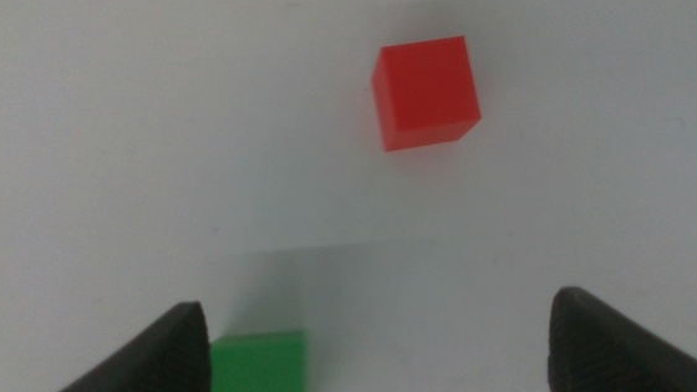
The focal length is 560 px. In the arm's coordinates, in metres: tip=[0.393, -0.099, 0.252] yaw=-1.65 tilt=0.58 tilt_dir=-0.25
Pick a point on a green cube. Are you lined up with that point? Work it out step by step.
Green cube: at (258, 368)
Spot straight below the gripper: (342, 313)
Error right in the picture ~ -0.044 m
Error up in the picture ~ -0.024 m
Picture right, in the arm's axes = (cos(yaw), sin(yaw)) = (cos(-1.65), sin(-1.65)) = (-0.079, -0.997)
Picture up, in the arm's axes = (-sin(yaw), cos(yaw)) = (0.997, -0.079)
Move = error right * picture right + error up * picture up = -0.044 * (-0.079, -0.997) + (-0.024) * (0.997, -0.079) = (-0.020, 0.046) m
New position = tip + move = (0.393, -0.099) + (-0.020, 0.046) = (0.373, -0.053) m
Length of the move = sqrt((-0.020)**2 + 0.046**2) = 0.050 m
Lined up (within 0.02 m)? 0.050 >= 0.02, so no
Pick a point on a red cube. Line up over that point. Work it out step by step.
Red cube: at (428, 92)
Spot straight below the gripper: (342, 313)
Error right in the picture ~ 0.049 m
Error up in the picture ~ 0.116 m
Picture right, in the arm's axes = (cos(yaw), sin(yaw)) = (cos(-1.65), sin(-1.65)) = (-0.079, -0.997)
Picture up, in the arm's axes = (-sin(yaw), cos(yaw)) = (0.997, -0.079)
Move = error right * picture right + error up * picture up = 0.049 * (-0.079, -0.997) + 0.116 * (0.997, -0.079) = (0.112, -0.058) m
New position = tip + move = (0.393, -0.099) + (0.112, -0.058) = (0.505, -0.157) m
Length of the move = sqrt(0.112**2 + (-0.058)**2) = 0.126 m
Lined up already (within 0.02 m)? 0.126 >= 0.02, so no
